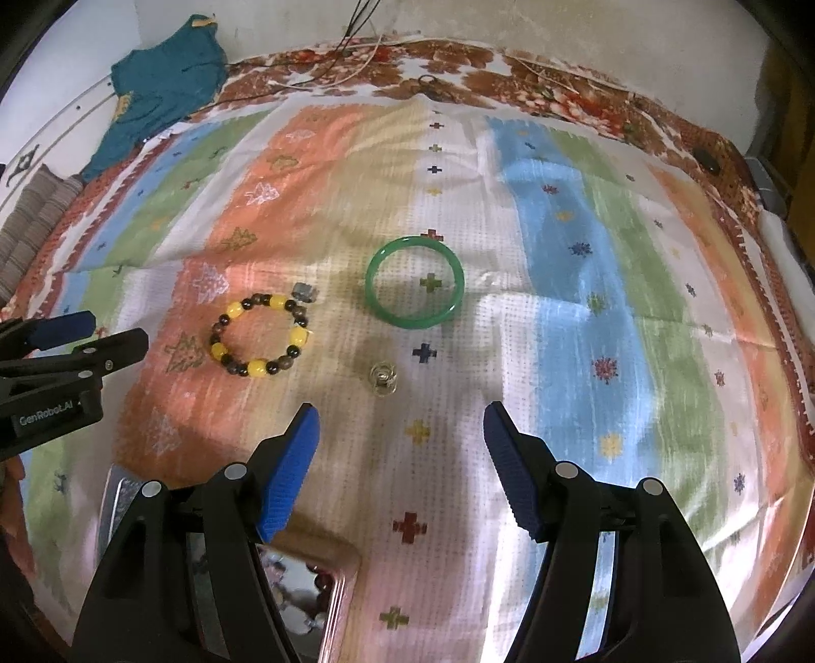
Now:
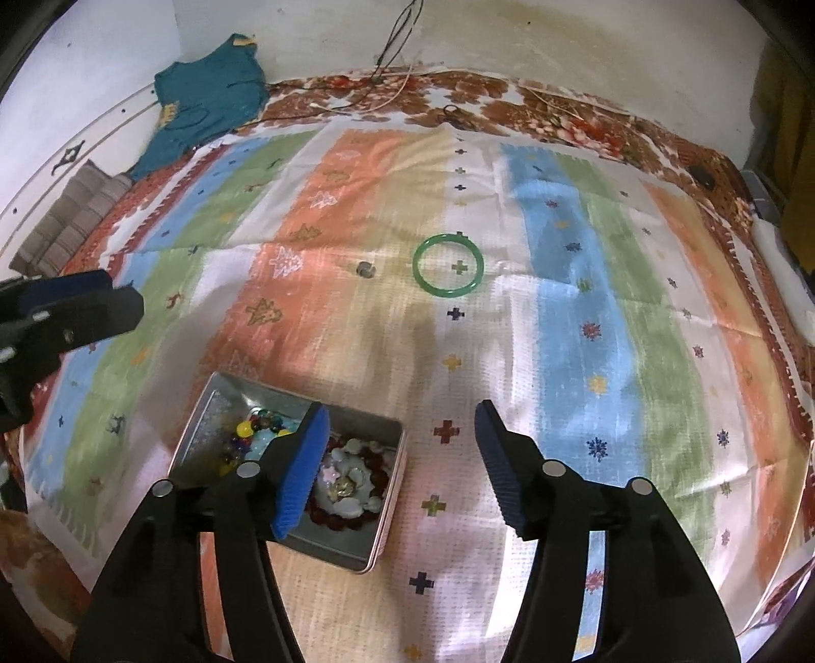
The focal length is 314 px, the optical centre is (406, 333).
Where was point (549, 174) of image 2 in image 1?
[544, 152]
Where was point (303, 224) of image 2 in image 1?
[237, 227]
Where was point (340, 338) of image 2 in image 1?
[270, 393]
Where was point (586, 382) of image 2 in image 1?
[597, 444]
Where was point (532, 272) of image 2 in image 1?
[529, 287]
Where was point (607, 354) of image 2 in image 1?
[625, 402]
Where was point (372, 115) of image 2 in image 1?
[335, 88]
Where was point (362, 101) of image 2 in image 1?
[326, 75]
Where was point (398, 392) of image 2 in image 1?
[345, 472]
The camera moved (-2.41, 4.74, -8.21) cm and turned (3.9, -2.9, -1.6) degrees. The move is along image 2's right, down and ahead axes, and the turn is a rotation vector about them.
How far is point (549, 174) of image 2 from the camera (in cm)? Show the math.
Same point in image 1: (544, 152)
Lens distortion: too large to triangulate
Estimated depth ≈ 45.2 cm
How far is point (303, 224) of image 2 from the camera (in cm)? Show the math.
Same point in image 1: (237, 227)
Lens distortion: too large to triangulate
Estimated depth ≈ 37.6 cm
